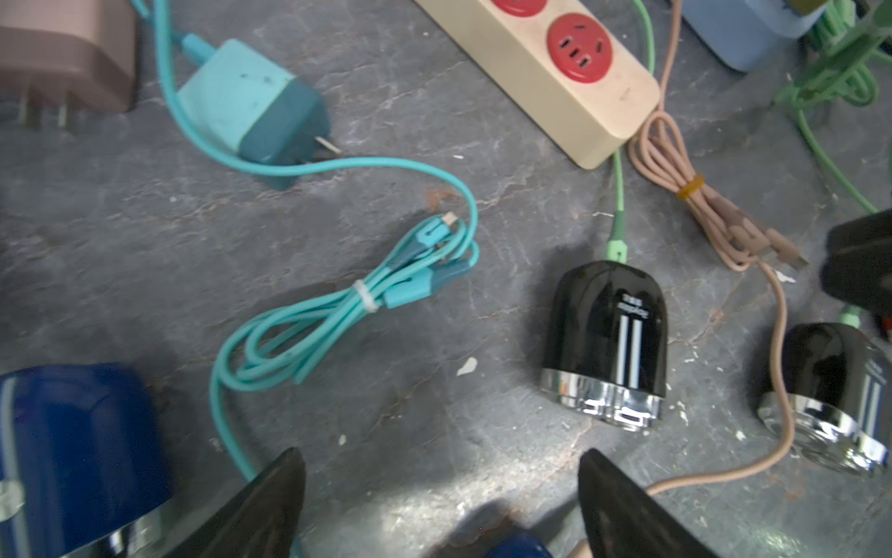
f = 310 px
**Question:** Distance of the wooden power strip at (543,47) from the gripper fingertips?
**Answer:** 18.0 centimetres.

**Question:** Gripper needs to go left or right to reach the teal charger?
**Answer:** Left.

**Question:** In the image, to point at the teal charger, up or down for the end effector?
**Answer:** Up.

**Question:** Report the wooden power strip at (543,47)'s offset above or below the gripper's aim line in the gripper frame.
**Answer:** Up 11.6 centimetres.

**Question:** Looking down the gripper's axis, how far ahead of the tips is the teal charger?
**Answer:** 8.1 centimetres.

